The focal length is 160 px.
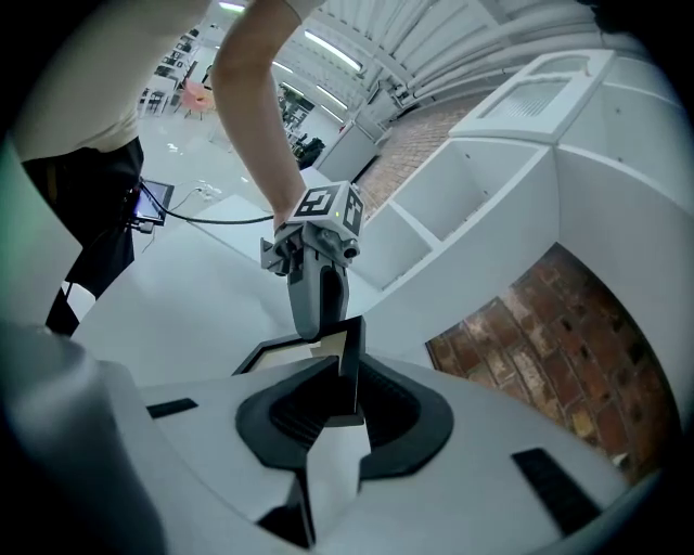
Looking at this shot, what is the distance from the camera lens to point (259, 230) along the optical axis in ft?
1.21

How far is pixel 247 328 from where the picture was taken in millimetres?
220

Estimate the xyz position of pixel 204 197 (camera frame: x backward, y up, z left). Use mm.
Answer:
(-1323, 841, 1559)

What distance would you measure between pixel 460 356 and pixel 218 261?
60.4 centimetres

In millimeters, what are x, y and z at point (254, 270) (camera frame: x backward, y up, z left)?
(-293, 10, 184)

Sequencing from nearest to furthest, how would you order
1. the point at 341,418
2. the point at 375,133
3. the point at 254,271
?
1. the point at 341,418
2. the point at 254,271
3. the point at 375,133

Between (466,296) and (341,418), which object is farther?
(466,296)

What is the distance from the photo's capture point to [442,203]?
426 millimetres

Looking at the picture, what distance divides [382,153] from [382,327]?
100.25 inches

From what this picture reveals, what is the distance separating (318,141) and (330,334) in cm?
412.0

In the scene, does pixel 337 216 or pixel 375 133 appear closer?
pixel 337 216

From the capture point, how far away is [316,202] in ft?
0.61

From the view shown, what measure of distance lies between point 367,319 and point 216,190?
2311 millimetres

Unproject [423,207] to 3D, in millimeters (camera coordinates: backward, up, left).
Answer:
(-436, 200, -220)

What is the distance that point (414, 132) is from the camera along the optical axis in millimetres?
1442

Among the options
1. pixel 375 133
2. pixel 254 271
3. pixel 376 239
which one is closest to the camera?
pixel 254 271

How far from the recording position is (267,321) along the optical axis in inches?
9.85

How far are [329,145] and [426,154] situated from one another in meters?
1.52

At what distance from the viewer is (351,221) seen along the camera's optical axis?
208mm

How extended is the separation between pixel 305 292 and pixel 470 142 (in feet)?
1.54

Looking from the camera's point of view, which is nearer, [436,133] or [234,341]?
[234,341]

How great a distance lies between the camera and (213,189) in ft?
4.87

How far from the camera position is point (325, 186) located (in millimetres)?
192
